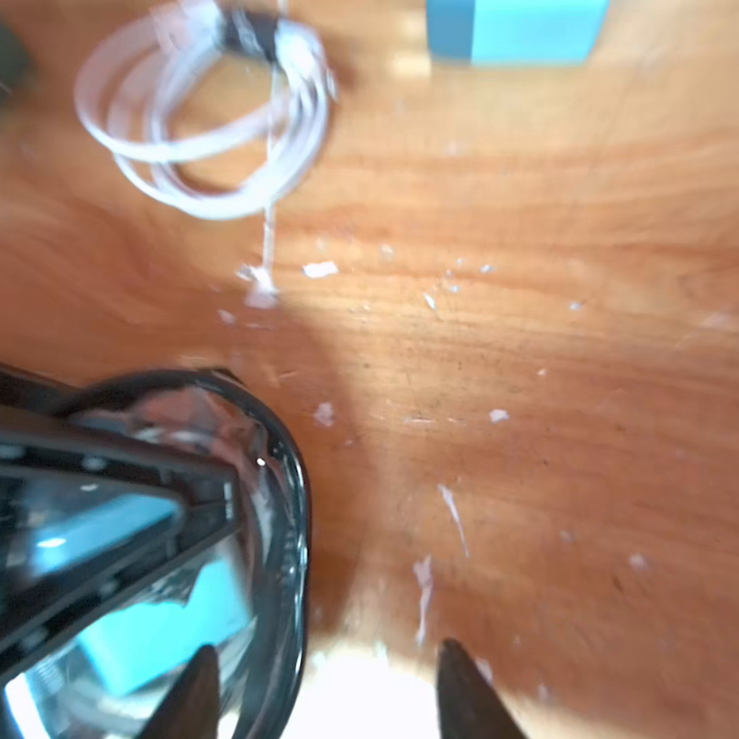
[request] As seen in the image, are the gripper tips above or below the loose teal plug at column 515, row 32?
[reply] below
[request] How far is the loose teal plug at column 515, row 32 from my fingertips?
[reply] 15.4 cm
